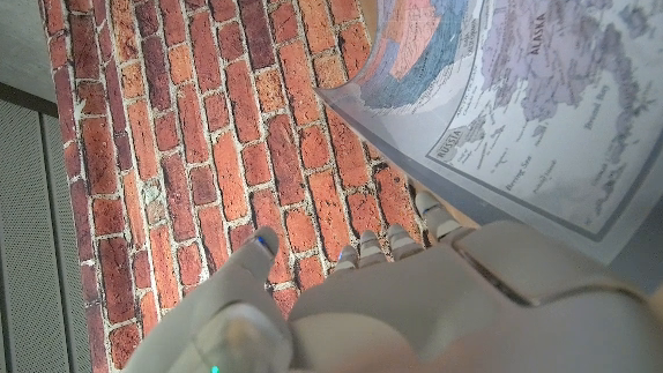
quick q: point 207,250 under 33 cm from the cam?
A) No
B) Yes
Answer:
A) No
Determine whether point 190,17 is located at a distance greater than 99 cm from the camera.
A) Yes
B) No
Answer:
B) No
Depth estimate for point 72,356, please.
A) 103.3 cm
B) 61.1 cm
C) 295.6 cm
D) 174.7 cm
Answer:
A) 103.3 cm
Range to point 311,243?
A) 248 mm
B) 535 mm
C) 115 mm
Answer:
B) 535 mm
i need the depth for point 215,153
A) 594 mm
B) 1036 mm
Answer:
A) 594 mm
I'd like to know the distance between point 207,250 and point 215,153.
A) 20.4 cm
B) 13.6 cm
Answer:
A) 20.4 cm
